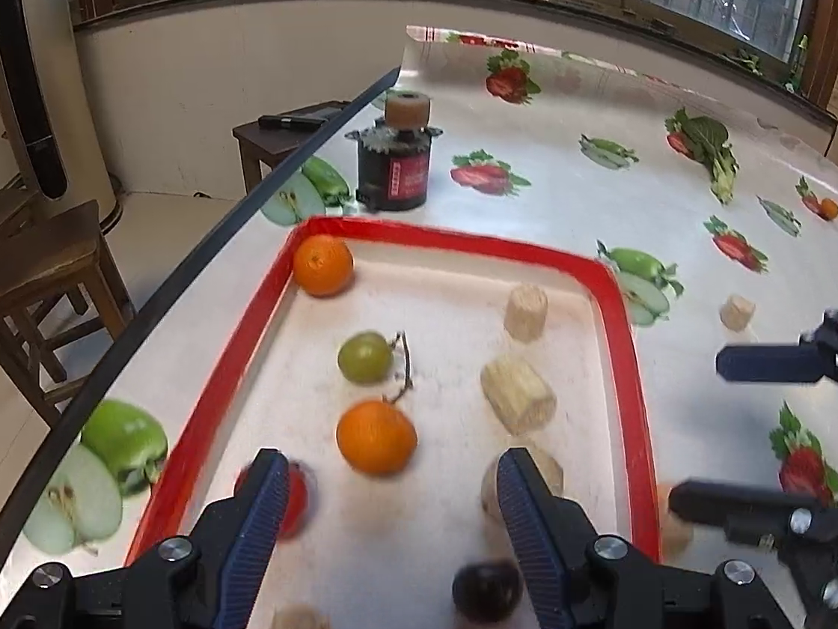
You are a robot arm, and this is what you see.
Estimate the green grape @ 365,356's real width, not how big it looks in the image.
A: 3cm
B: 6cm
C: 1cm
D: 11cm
A

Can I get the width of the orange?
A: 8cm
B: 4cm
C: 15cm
B

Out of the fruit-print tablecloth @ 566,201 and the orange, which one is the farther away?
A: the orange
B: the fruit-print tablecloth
B

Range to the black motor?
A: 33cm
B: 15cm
A

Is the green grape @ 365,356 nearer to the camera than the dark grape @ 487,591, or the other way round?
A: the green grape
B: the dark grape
B

